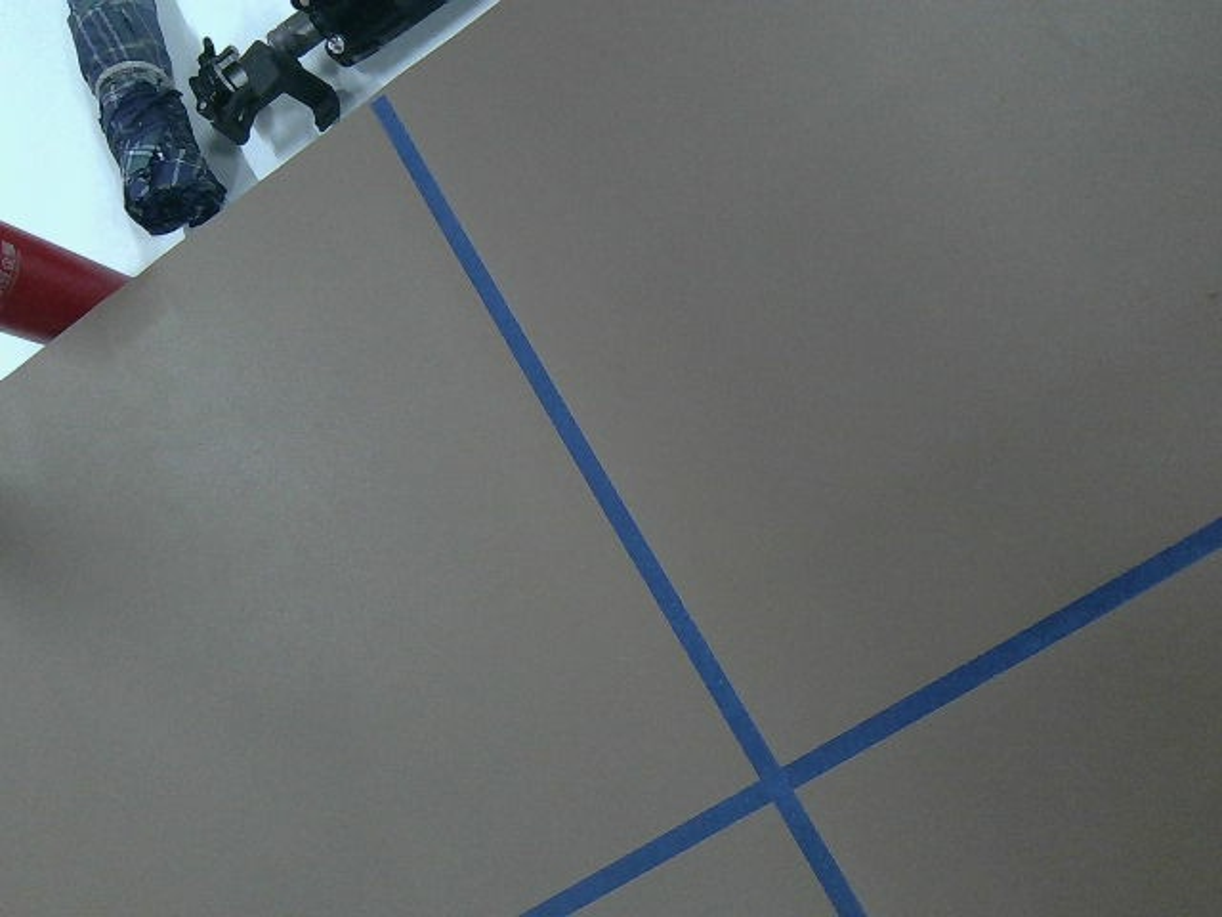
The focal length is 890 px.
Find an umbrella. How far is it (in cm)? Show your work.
Pixel: (172, 190)
Opposite edges: (100, 123), (180, 98)
Size in the image = √((180 - 100)² + (123 - 98)²) = 84 px
Real size ≈ 5.3 cm
Depth = focal length × real size / size in the image = 890 × 5.3 / 84 = 56.2 cm
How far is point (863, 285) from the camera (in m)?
0.396
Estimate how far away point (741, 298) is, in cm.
40.9
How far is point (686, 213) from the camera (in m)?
0.422
